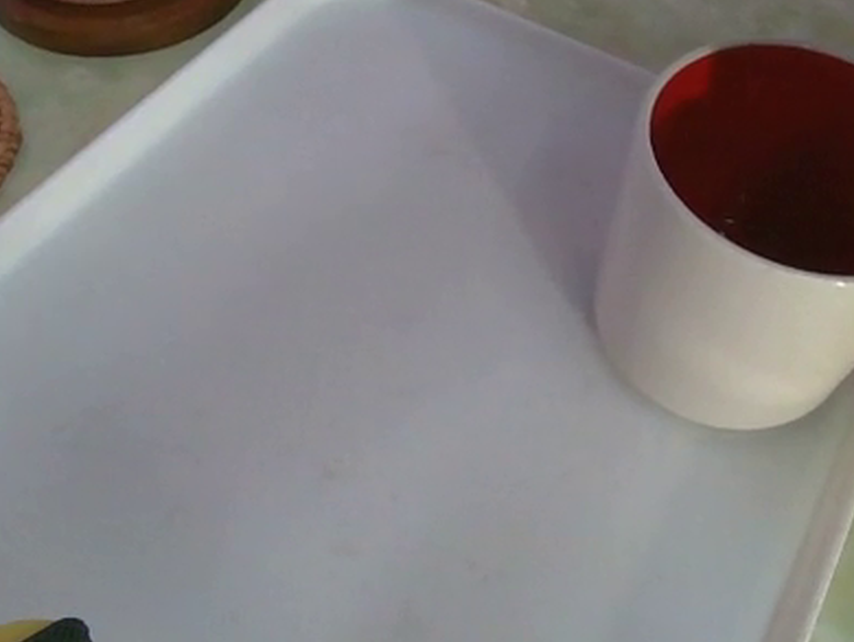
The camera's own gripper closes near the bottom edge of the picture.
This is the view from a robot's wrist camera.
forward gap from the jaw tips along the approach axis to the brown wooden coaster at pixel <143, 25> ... 27.8 centimeters
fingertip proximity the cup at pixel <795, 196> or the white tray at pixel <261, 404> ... The white tray
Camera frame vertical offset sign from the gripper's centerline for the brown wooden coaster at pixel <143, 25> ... Up
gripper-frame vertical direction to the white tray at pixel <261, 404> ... Down
